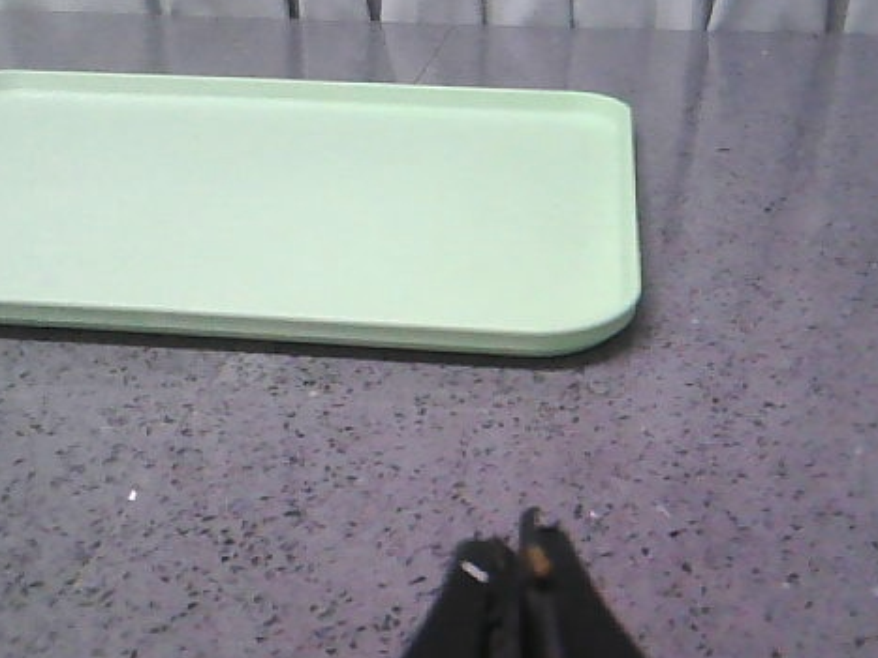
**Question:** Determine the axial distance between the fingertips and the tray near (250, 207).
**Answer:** 28.0 cm

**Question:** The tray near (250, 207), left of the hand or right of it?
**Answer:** left

